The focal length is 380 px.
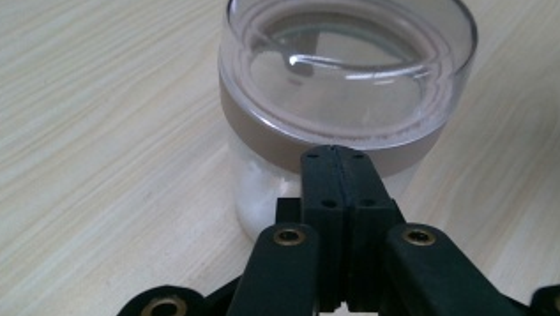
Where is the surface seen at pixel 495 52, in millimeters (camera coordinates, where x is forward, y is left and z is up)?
(285, -165, 81)

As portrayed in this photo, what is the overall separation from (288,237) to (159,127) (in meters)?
0.17

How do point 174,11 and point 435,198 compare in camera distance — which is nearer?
point 435,198

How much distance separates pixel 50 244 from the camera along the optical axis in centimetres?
18.1

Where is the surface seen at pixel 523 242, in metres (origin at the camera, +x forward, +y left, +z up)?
(0.190, -0.128, -0.044)

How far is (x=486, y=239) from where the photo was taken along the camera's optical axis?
0.19 m

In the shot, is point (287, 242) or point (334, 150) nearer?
point (287, 242)

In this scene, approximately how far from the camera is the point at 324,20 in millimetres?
144

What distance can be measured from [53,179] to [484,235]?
0.23 metres

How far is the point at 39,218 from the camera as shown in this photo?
189mm

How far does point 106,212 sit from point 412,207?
156 mm

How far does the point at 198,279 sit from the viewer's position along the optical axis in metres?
0.17

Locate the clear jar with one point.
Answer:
(347, 82)

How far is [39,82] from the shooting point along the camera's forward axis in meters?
0.24

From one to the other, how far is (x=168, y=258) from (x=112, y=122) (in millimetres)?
93

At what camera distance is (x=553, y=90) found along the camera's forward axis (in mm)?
262

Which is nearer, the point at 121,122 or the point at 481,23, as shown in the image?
the point at 121,122

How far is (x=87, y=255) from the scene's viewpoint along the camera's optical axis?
0.585ft
